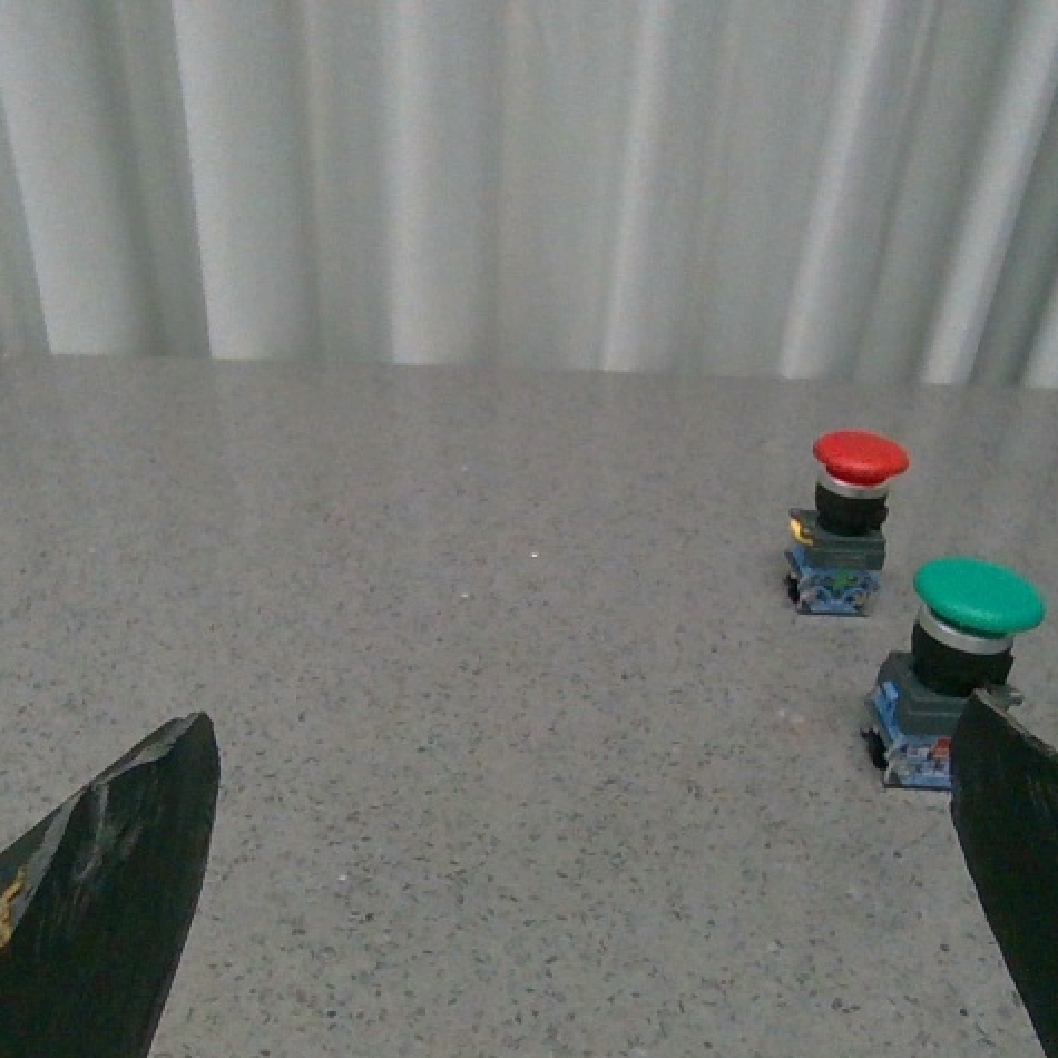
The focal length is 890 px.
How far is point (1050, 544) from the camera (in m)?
0.465
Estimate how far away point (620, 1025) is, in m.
0.229
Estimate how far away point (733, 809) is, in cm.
29.6
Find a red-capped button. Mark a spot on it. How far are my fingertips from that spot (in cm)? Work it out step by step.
Where the fingertips would meet: at (564, 735), depth ≈ 10.2 cm
Red-capped button: at (860, 457), depth ≈ 36.8 cm
Ahead = object depth - fingertip depth = 36.8 - 10.2 = 26.6 cm
Right of the fingertips ≈ 14.6 cm
Down from the fingertips ≈ -5.9 cm
Distance = √(ahead² + right² + down²) = √(26.6² + 14.6² + (-5.9)²) = 30.9 cm
